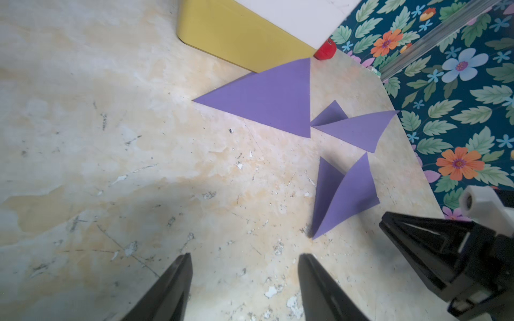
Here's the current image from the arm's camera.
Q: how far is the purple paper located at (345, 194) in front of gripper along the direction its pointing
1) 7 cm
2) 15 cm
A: 2
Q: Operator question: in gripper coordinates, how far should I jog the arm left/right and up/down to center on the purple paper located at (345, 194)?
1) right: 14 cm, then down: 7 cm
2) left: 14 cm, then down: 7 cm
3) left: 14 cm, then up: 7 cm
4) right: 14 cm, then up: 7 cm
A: 1
